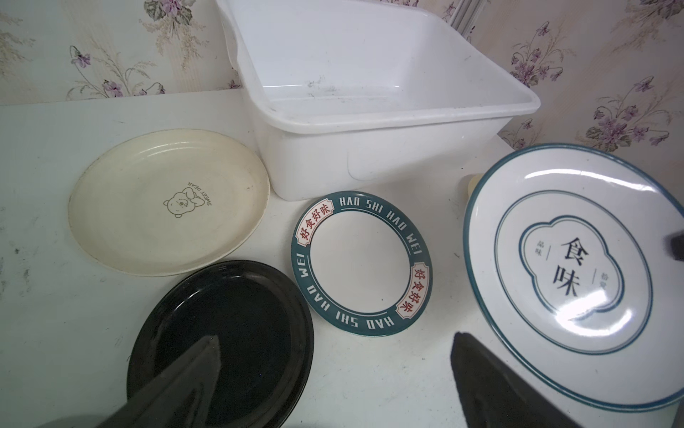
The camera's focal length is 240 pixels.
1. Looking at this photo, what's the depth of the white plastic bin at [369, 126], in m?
The depth is 0.240 m.
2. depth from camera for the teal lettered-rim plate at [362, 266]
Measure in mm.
That's 302 mm.
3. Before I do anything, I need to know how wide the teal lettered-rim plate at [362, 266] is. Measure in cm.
Around 18.0 cm across.
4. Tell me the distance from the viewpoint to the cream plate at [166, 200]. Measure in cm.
Estimated at 29.2 cm.
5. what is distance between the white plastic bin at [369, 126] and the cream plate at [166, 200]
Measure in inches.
The distance is about 10.0 in.
